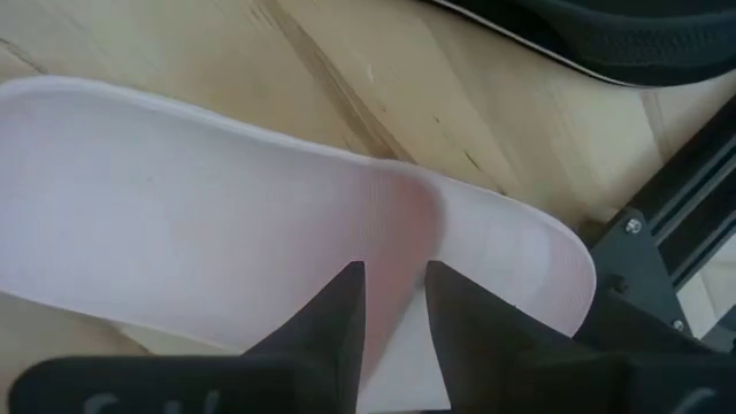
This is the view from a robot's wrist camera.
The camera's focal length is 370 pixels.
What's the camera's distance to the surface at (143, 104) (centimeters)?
13.3cm
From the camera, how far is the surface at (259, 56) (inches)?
5.7in
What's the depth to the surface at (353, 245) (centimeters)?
17.6cm
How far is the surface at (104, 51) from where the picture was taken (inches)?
5.1in
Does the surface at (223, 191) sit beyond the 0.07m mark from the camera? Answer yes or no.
Yes
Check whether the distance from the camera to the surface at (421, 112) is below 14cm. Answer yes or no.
No
